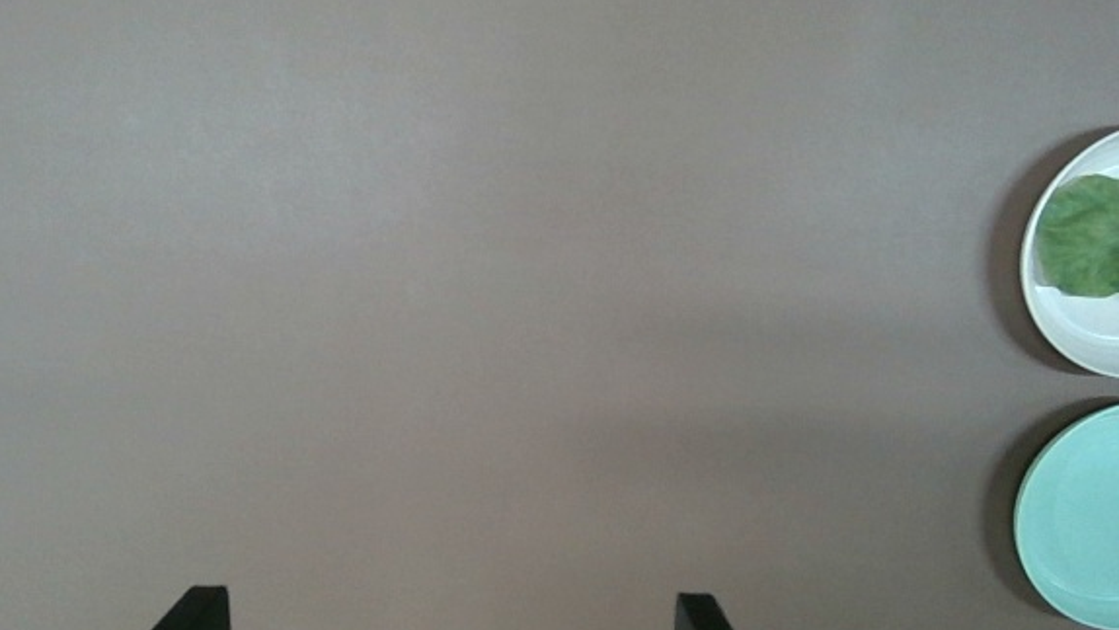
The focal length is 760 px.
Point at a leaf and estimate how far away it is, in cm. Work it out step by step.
Pixel: (1084, 238)
Endpoints: (1077, 178), (1077, 295)
Apparent size = 295 − 178 = 117 px
Actual size ≈ 9.2 cm
Depth = focal length × actual size ÷ apparent size = 760 × 9.2 ÷ 117 = 59.8 cm
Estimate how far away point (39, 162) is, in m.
0.605
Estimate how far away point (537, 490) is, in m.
0.639
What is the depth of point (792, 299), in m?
0.612
